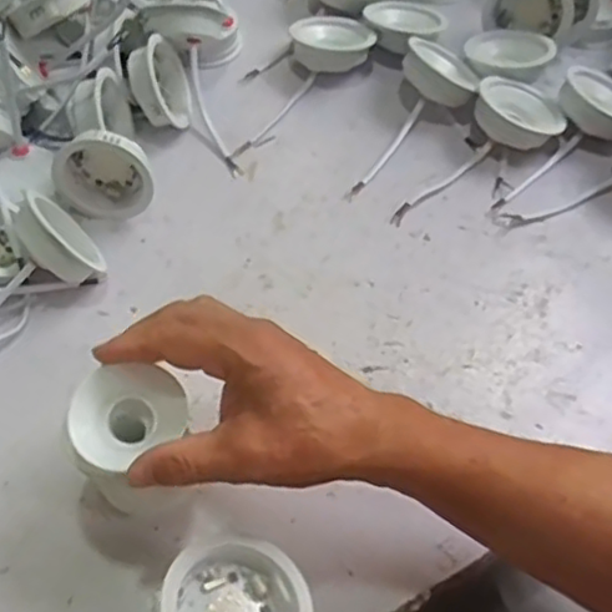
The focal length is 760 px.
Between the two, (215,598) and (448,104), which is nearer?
(215,598)

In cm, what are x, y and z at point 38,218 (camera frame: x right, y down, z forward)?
(-16.9, -5.5, 46.3)

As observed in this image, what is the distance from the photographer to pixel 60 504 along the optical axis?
16.97 inches

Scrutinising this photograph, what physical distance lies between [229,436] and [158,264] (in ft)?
0.731

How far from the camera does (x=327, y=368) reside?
0.361 meters

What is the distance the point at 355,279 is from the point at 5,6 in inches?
12.52

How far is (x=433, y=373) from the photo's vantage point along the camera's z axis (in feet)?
1.665

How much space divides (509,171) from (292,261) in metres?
0.191

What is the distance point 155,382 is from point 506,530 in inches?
7.15

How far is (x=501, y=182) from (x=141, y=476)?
0.386 m

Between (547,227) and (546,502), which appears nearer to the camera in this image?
(546,502)

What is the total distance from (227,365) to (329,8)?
1.475ft

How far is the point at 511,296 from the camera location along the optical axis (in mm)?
547

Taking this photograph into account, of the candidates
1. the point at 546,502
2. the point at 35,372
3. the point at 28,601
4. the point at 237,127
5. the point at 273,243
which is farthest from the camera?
the point at 237,127

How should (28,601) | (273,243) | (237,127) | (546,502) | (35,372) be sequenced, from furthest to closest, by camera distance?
(237,127) > (273,243) > (35,372) > (28,601) > (546,502)

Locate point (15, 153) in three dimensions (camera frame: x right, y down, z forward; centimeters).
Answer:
(-21.5, -11.3, 54.0)

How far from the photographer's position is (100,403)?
366 millimetres

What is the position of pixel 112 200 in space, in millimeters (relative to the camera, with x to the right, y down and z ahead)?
(-142, -78, 545)

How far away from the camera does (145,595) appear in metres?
0.412

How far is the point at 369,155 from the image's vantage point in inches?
24.06

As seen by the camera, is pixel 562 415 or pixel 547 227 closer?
pixel 562 415

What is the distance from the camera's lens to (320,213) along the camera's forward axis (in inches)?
22.54

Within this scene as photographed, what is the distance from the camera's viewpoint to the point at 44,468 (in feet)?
1.441
